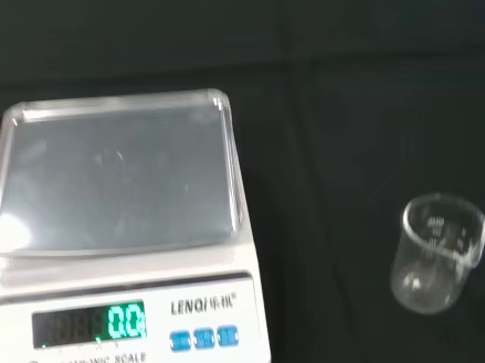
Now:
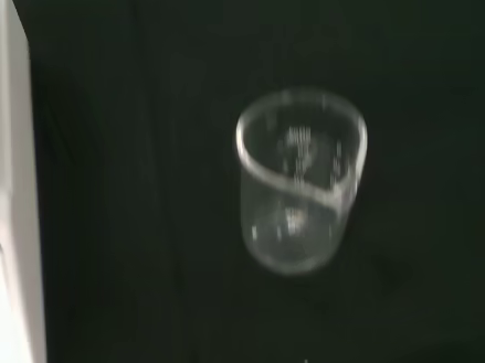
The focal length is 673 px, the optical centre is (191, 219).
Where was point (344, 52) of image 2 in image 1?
[452, 165]
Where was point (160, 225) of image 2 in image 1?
[332, 275]
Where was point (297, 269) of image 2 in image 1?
[430, 309]
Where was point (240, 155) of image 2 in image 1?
[405, 226]
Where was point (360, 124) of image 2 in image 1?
[482, 217]
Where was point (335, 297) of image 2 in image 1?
[456, 329]
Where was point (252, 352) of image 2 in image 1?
[402, 360]
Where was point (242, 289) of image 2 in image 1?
[392, 320]
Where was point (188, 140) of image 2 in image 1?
[346, 219]
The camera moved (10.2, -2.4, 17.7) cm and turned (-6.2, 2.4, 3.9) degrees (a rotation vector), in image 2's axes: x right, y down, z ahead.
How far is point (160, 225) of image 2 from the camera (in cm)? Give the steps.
Same point in image 1: (332, 275)
Lens distortion: small
With the camera's turn undone = (332, 275) rotated by (6.2, -2.4, -3.9) degrees = (303, 193)
Disparity in x = 303 - 160 = 143 px
Pixels from centre = 303 - 191 = 112 px
Depth = (focal length × move right - pixels from centre × move ahead) / disparity = (673 × 10.2 - 112 × 17.7) / 143 = (6864.6 - 1982.4) / 143 = 4882.2 / 143 = 34.1 cm
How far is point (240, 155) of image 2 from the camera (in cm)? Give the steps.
Same point in image 1: (405, 226)
Lens distortion: small
With the camera's turn undone = (405, 226) rotated by (6.2, -2.4, -3.9) degrees = (373, 140)
Disparity in x = 373 - 240 = 133 px
Pixels from centre = 373 - 191 = 182 px
Depth = (focal length × move right - pixels from centre × move ahead) / disparity = (673 × 10.2 - 182 × 17.7) / 133 = (6864.6 - 3221.4) / 133 = 3643.2 / 133 = 27.4 cm
